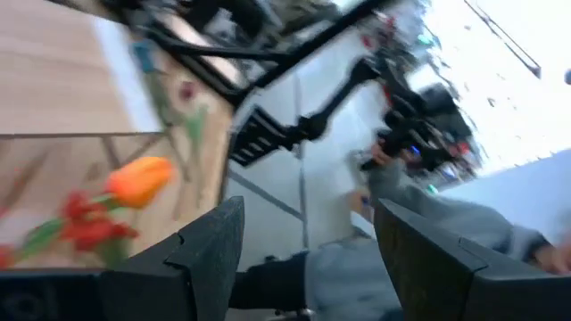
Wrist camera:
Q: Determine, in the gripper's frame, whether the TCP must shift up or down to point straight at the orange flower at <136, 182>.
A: down
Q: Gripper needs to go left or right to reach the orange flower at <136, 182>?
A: left
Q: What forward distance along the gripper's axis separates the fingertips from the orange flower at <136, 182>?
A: approximately 9.1cm
